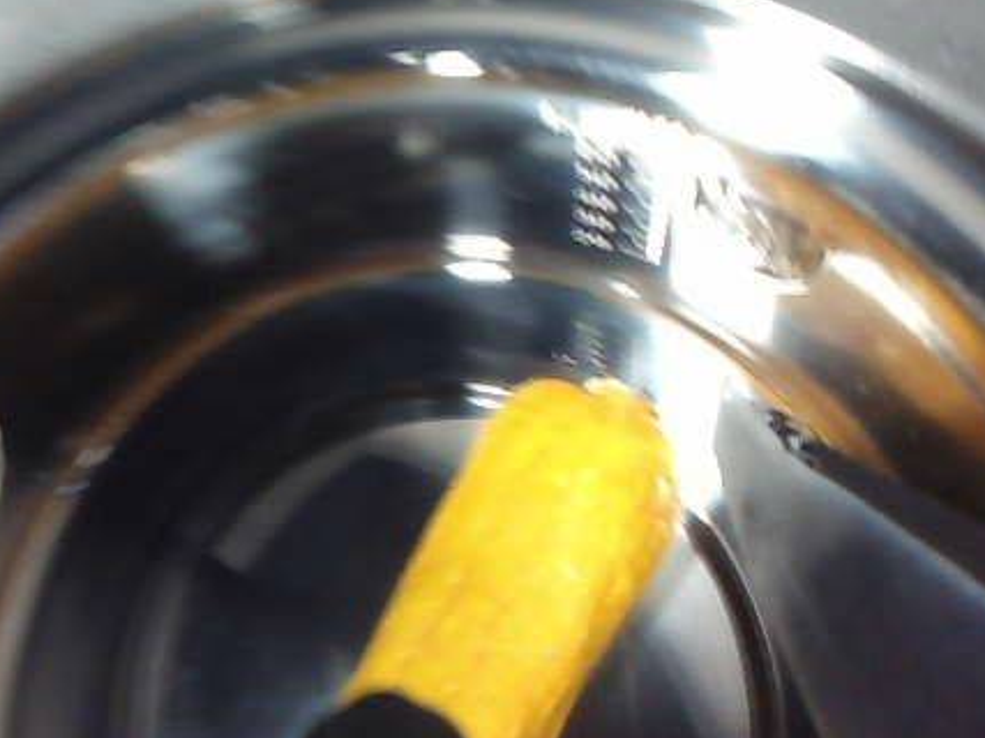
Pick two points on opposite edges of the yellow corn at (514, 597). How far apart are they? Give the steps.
Physical span ≈ 6.7 cm
Edge pixels: (446, 721), (628, 394)
Apparent span = √((628 - 446)² + (721 - 394)²) = 374 px
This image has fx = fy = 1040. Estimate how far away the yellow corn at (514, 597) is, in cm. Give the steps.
Distance from the camera = focal length · physical span / apparent span = 1040 · 6.7 / 374 = 18.6 cm
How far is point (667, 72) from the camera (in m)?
0.166
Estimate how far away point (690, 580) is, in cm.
21.4
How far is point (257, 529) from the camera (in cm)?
22.8
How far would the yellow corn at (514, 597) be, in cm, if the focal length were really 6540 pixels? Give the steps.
Distance from the camera = focal length · physical span / apparent span = 6540 · 6.7 / 374 = 117.2 cm
